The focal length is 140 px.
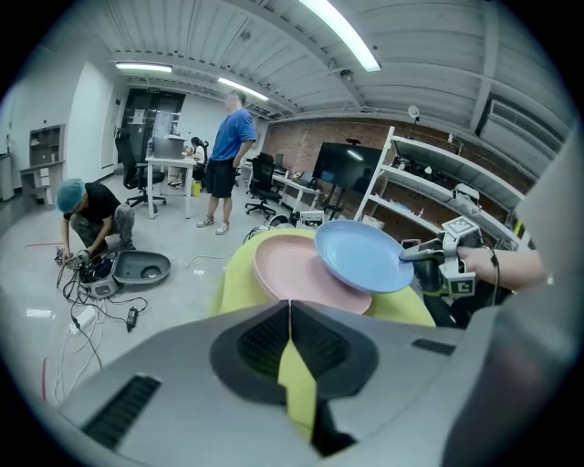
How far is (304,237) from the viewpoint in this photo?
0.390 metres

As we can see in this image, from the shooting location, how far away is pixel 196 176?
275.2 cm

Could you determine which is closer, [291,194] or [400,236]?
[400,236]

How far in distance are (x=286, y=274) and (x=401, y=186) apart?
2431 millimetres

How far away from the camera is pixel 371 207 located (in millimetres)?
2119

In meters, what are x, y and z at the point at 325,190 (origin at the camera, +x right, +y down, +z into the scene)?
(0.743, -0.912, 2.819)

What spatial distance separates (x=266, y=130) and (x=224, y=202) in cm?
467.7

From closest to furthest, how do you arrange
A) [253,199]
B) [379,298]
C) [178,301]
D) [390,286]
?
[390,286], [379,298], [178,301], [253,199]

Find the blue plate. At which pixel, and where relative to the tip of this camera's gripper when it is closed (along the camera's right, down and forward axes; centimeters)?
(359, 256), offset (16.7, 0.7, 21.3)

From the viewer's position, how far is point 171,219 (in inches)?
59.07

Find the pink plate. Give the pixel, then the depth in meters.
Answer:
[286,269], 0.288 meters

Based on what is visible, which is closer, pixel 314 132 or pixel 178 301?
pixel 178 301

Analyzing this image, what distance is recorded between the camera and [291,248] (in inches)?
14.26

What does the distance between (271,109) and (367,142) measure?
3.337 metres

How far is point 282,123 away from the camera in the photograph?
3930 mm

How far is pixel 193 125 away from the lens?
3093 millimetres

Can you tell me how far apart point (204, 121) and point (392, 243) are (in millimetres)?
5469

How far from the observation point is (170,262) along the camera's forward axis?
877 millimetres

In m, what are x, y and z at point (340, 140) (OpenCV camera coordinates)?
(1.067, -1.953, 2.507)
